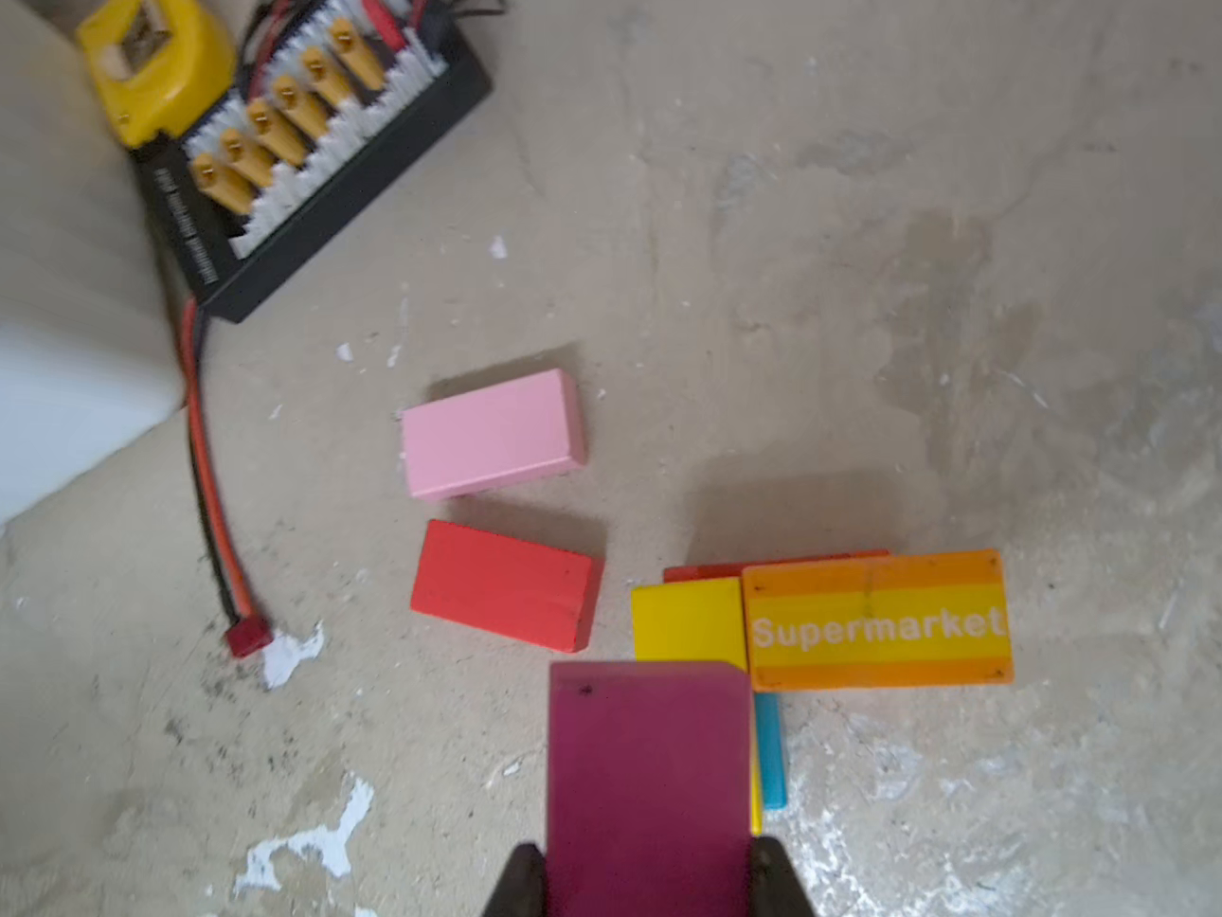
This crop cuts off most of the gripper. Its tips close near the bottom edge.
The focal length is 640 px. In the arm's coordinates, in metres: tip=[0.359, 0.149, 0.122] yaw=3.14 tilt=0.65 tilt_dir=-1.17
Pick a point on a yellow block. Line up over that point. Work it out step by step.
Yellow block: pixel (860, 623)
Going straight down, the gripper lands at: (627, 886)
Gap right in the picture ≈ 0.038 m
Gap up in the picture ≈ 0.034 m
Picture right, in the arm's axes = (cos(yaw), sin(yaw)) = (cos(3.14), sin(3.14)) = (-1.000, 0.002)
Picture up, in the arm's axes = (-sin(yaw), cos(yaw)) = (-0.002, -1.000)
Move = gap right × picture right + gap up × picture up = 0.038 × (-1.000, 0.002) + 0.034 × (-0.002, -1.000) = (-0.038, -0.034) m
Goal = tip + move = (0.359, 0.149) + (-0.038, -0.034) = (0.321, 0.115) m
Length of the move = √((-0.038)² + (-0.034)²) = 0.051 m
Lined up before the move (within 0.02 m)? 0.051 ≥ 0.02, so no
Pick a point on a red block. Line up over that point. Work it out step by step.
Red block: pixel (513, 587)
Going straight down, the gripper lands at: (627, 886)
Gap right in the picture ≈ -0.065 m
Gap up in the picture ≈ 0.044 m
Picture right, in the arm's axes = (cos(yaw), sin(yaw)) = (cos(3.14), sin(3.14)) = (-1.000, 0.002)
Picture up, in the arm's axes = (-sin(yaw), cos(yaw)) = (-0.002, -1.000)
Move = gap right × picture right + gap up × picture up = -0.065 × (-1.000, 0.002) + 0.044 × (-0.002, -1.000) = (0.065, -0.044) m
Goal = tip + move = (0.359, 0.149) + (0.065, -0.044) = (0.424, 0.105) m
Length of the move = √(0.065² + (-0.044)²) = 0.078 m
Lined up before the move (within 0.02 m)? 0.078 ≥ 0.02, so no
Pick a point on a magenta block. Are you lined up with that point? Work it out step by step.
Magenta block: pixel (488, 438)
Going straight down, the gripper lands at: (627, 886)
Gap right in the picture ≈ -0.074 m
Gap up in the picture ≈ 0.091 m
Picture right, in the arm's axes = (cos(yaw), sin(yaw)) = (cos(3.14), sin(3.14)) = (-1.000, 0.002)
Picture up, in the arm's axes = (-sin(yaw), cos(yaw)) = (-0.002, -1.000)
Move = gap right × picture right + gap up × picture up = -0.074 × (-1.000, 0.002) + 0.091 × (-0.002, -1.000) = (0.074, -0.091) m
Goal = tip + move = (0.359, 0.149) + (0.074, -0.091) = (0.433, 0.058) m
Length of the move = √(0.074² + (-0.091)²) = 0.117 m
Lined up (within 0.02 m)? 0.117 ≥ 0.02, so no
